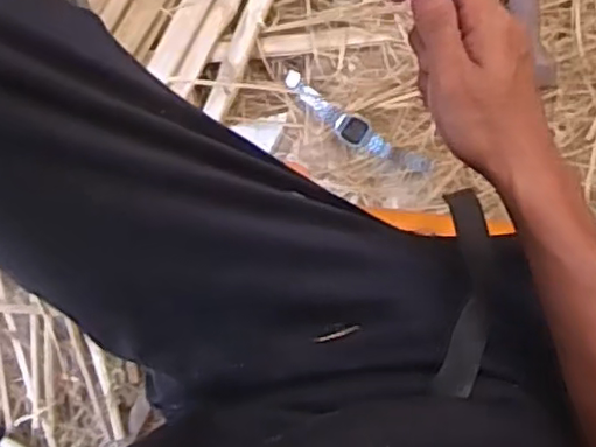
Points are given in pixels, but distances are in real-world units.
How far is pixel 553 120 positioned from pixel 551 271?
0.41 meters

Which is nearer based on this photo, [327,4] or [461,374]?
[461,374]

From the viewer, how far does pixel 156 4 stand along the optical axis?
78.7cm

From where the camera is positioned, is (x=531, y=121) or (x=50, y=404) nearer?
(x=531, y=121)

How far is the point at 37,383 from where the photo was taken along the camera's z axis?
0.89m

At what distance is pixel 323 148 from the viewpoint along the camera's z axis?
82.5 centimetres

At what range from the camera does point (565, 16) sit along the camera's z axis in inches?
29.37

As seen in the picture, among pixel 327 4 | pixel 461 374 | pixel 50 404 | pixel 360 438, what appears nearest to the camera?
pixel 360 438

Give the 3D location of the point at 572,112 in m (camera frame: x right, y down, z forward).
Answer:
(0.279, -0.113, 0.763)

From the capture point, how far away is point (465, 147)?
405mm

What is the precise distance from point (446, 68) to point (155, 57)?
0.47 metres

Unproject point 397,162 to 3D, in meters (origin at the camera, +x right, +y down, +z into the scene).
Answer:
(0.107, -0.065, 0.813)

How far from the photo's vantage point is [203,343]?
0.46m

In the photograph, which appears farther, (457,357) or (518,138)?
(457,357)

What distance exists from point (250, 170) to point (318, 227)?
0.172 ft

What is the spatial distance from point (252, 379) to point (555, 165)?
219mm

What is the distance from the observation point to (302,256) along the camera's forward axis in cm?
44.9

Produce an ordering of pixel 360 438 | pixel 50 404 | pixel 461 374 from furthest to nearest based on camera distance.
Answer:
pixel 50 404
pixel 461 374
pixel 360 438

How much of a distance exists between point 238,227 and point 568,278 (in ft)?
0.61

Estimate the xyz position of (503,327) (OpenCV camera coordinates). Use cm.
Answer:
(12.3, 6.2, 45.0)

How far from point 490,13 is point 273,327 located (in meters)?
0.22

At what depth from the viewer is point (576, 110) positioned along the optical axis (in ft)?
2.50

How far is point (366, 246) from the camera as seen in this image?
1.498 ft
